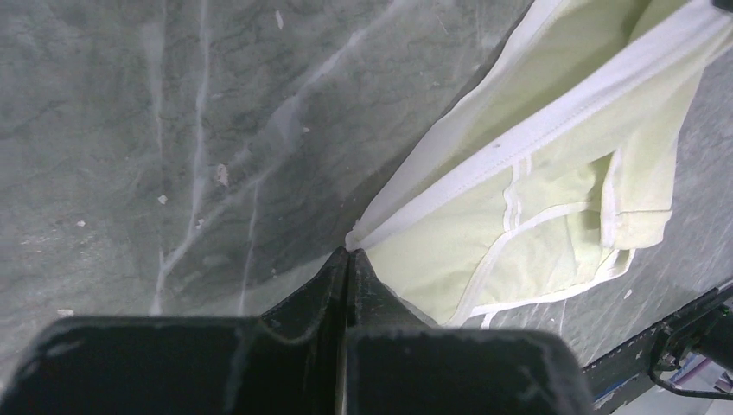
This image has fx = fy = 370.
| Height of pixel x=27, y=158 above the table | 0.0 cm |
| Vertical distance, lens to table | 12.7 cm |
